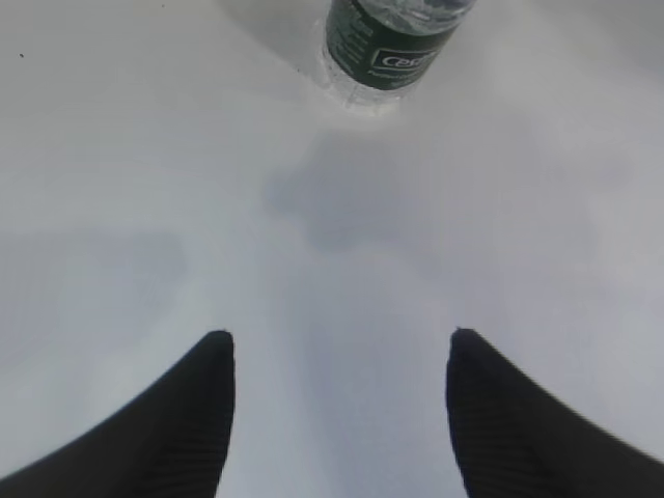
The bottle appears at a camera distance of 20 centimetres.
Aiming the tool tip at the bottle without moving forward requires 2 centimetres to the right and 7 centimetres up.
